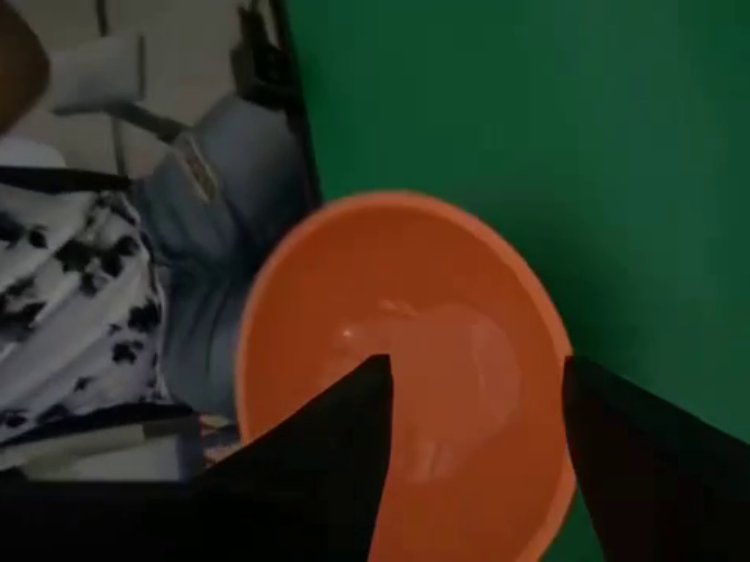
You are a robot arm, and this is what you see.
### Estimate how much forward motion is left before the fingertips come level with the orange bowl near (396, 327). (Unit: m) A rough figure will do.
0.22m.

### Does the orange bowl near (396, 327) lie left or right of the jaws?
Left.

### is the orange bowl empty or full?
looks empty

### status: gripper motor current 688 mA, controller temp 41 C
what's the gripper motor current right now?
the gripper motor current is 688 mA.

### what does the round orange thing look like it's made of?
it looks like smooth, shiny plastic.

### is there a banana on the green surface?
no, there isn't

